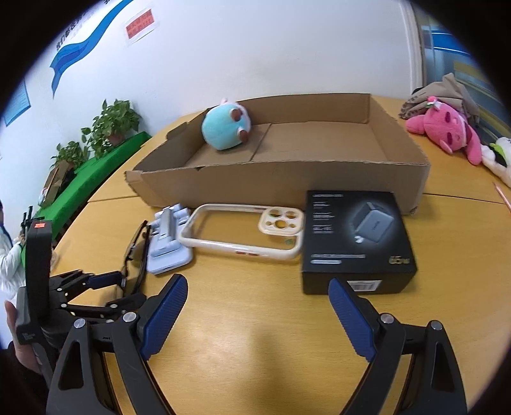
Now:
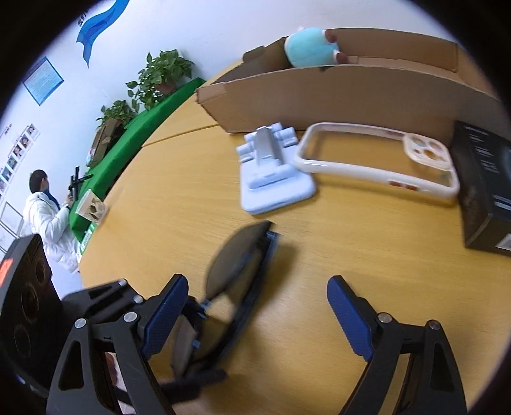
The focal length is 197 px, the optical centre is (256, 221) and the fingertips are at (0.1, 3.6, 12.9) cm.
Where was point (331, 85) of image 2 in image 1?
[209, 178]
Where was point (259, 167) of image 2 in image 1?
[157, 241]
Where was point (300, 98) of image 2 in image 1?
[189, 187]
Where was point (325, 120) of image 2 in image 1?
[209, 202]
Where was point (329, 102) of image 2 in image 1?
[209, 190]
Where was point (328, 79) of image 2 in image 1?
[205, 174]
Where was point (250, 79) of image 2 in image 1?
[157, 173]
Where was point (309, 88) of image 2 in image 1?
[194, 181]
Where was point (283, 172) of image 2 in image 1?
[171, 246]
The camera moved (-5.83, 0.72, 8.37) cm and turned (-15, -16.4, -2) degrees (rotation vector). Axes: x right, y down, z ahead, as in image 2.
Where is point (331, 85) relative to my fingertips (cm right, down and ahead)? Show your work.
Match in image 1: (209, 178)
Lens distortion: too large to triangulate
Depth ~ 13.4 cm
Right of the camera ~ 6.7 cm
Down from the camera ~ -12.1 cm
Offset = (right, down, depth) - fingertips = (6.7, -12.1, 13.4) - (0.1, 3.6, 12.9) = (6.6, -15.7, 0.5) cm
Would closing now pinch that exact spot? no
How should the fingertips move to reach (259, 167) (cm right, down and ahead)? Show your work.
Match in image 1: (157, 241)
Lens distortion: too large to triangulate
Depth ~ 17.2 cm
Right of the camera ~ 0.2 cm
Down from the camera ~ -4.9 cm
Offset = (right, down, depth) - fingertips = (0.2, -4.9, 17.2) - (0.1, 3.6, 12.9) = (0.1, -8.5, 4.3) cm
Would closing now pinch that exact spot? no
